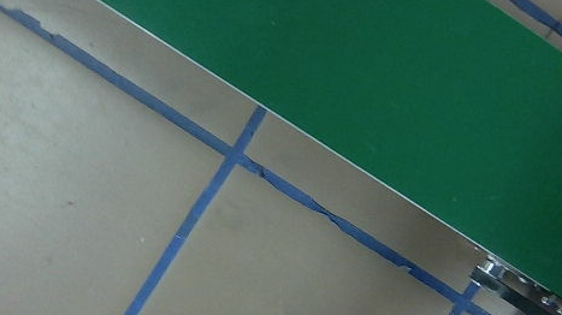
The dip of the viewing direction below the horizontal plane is 85°.
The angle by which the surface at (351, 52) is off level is 3°.
